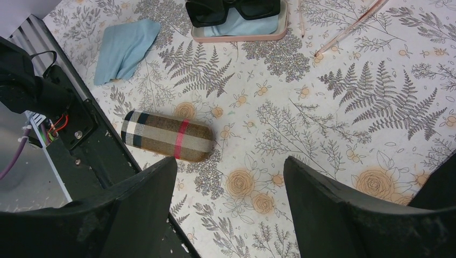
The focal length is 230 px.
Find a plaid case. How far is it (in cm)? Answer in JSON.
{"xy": [178, 137], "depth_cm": 33.4}
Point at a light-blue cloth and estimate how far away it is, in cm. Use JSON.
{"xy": [128, 37], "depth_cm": 45.9}
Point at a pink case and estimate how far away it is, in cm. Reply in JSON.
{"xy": [279, 33], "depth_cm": 36.9}
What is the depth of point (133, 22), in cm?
46.7
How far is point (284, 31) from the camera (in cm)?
36.8
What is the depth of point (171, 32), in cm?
43.8
